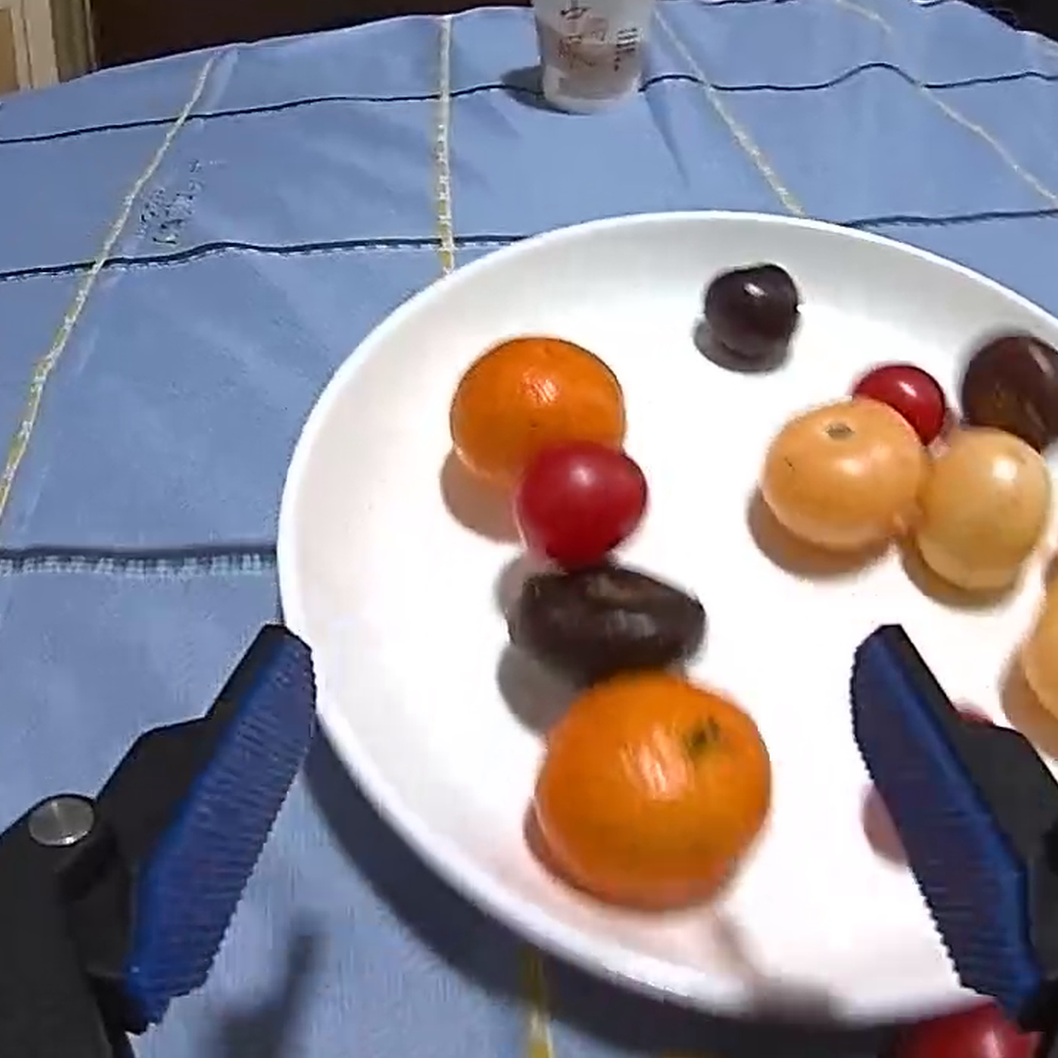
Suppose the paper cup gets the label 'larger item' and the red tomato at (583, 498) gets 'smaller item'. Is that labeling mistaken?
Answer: no
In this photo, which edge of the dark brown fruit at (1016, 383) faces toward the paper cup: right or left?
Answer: left
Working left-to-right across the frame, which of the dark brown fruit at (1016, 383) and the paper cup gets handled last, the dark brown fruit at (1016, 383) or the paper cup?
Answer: the dark brown fruit
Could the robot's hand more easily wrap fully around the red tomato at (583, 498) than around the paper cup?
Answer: yes
